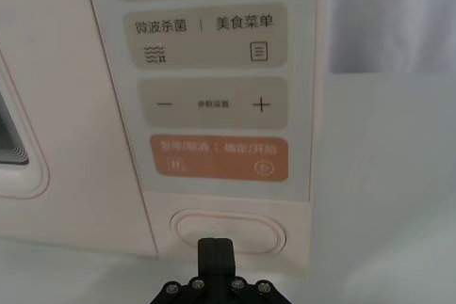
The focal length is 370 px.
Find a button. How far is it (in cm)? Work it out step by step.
Pixel: (254, 234)
Edges: (171, 225), (285, 238)
Size in the image = √((285 - 171)² + (238 - 225)²) = 115 px
Actual size ≈ 5.7 cm
Depth = focal length × actual size / size in the image = 370 × 5.7 / 115 = 18.3 cm
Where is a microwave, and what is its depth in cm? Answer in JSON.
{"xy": [109, 52], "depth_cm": 14.4}
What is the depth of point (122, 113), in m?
0.16
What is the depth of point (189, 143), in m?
0.16
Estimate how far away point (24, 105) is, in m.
0.17
